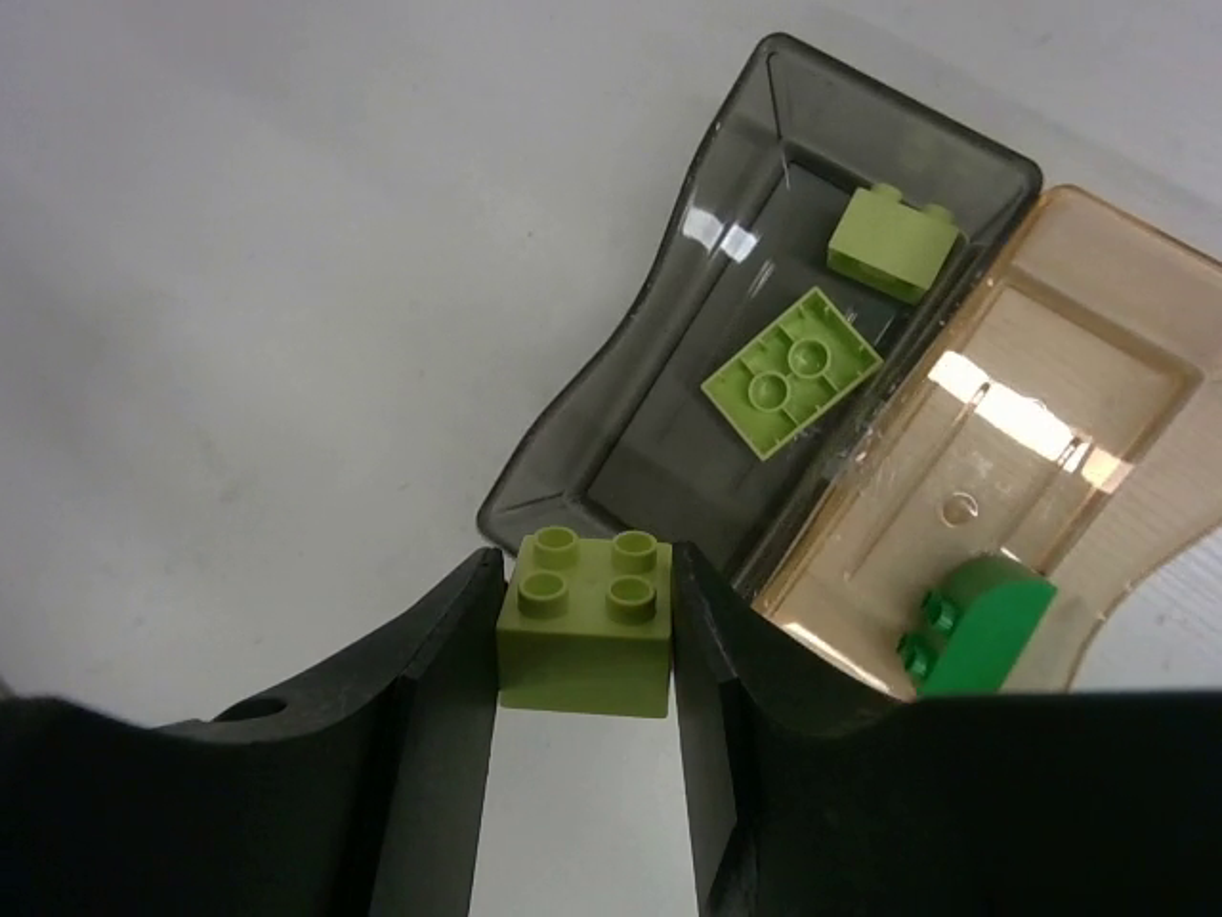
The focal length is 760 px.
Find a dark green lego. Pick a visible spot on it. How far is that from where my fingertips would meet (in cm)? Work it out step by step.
Where the fingertips would meet: at (588, 561), depth ≈ 14.9 cm
Dark green lego: at (986, 610), depth ≈ 21.5 cm
Forward = object depth - fingertip depth = 21.5 - 14.9 = 6.6 cm
Right of the fingertips ≈ 11.2 cm
Down from the fingertips ≈ 2.3 cm
Total distance = √(forward² + right² + down²) = √(6.6² + 11.2² + 2.3²) = 13.2 cm
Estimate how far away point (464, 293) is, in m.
0.290
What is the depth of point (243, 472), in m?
0.323
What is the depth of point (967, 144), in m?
0.183
